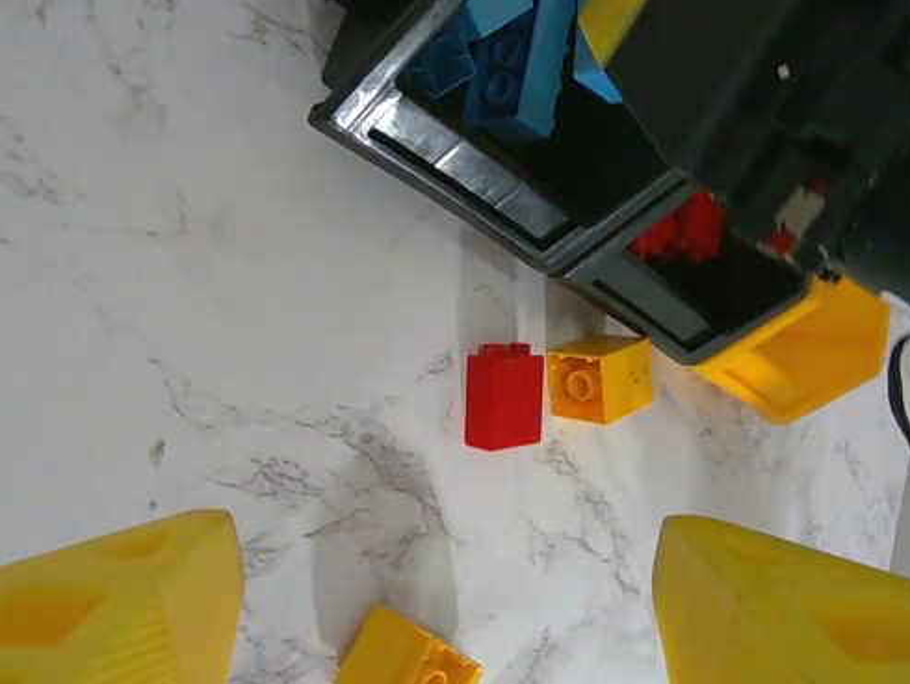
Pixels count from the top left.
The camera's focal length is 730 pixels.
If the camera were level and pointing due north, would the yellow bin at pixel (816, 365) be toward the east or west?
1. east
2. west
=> 1
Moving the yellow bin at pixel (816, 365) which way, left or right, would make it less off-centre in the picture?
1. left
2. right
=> 1
